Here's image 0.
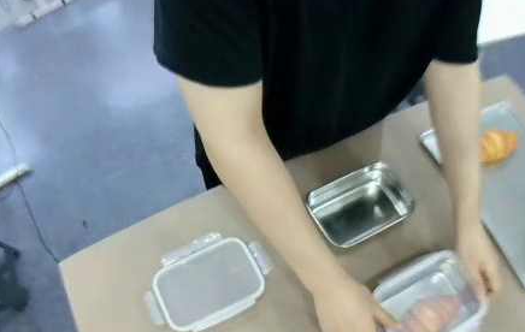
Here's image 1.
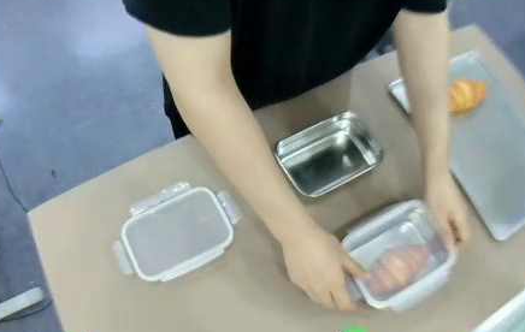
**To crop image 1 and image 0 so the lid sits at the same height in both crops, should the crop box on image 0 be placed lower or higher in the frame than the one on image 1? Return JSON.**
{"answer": "lower"}

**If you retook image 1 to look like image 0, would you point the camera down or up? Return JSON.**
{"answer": "up"}

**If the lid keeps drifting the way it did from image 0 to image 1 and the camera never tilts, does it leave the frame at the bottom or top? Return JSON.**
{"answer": "top"}

